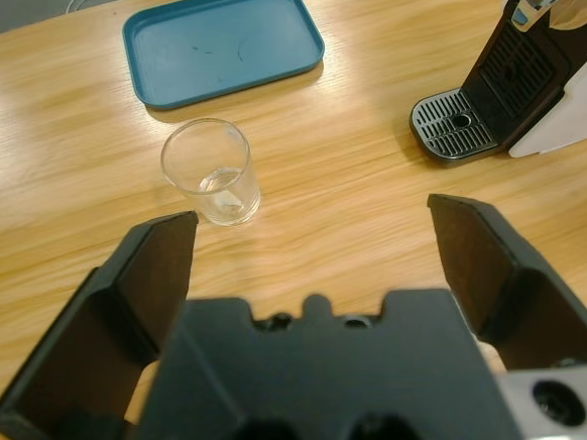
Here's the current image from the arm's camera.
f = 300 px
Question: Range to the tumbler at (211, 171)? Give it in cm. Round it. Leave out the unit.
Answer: 32

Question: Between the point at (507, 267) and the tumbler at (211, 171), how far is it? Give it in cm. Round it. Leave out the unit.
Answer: 30

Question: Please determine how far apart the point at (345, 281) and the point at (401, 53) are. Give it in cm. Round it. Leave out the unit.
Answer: 31

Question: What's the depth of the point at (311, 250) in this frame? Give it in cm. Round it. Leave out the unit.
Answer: 30

